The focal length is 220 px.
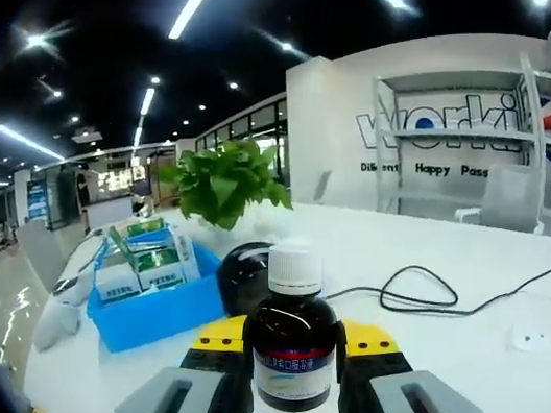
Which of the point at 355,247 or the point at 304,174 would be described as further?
the point at 304,174

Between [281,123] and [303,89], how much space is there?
1.345 meters

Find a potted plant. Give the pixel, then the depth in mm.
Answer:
(226, 181), 526 mm

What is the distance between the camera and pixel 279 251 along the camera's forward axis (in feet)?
0.321

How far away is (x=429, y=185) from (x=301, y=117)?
2.027m

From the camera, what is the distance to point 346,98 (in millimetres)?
2573

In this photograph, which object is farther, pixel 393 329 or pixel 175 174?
pixel 175 174

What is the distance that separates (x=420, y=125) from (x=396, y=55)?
0.959 m

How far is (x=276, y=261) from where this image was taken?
0.099m

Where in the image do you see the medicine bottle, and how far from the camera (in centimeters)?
(291,349), 8.2 centimeters

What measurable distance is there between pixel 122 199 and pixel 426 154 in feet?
16.859

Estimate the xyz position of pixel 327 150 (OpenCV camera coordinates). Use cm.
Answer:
(67.9, -75.4, 284.1)

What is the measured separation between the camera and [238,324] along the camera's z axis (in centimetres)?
9.4

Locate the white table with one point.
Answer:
[545,395]

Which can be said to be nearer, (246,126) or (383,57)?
(383,57)

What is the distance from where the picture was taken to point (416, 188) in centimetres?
207.2

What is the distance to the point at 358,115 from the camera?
2495 mm

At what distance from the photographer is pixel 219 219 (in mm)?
550

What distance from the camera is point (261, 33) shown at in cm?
226.8

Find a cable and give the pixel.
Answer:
(418,295)

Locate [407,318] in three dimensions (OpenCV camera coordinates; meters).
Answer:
(0.181, 0.158, 0.240)

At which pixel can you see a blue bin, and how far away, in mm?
(152, 307), 238 mm
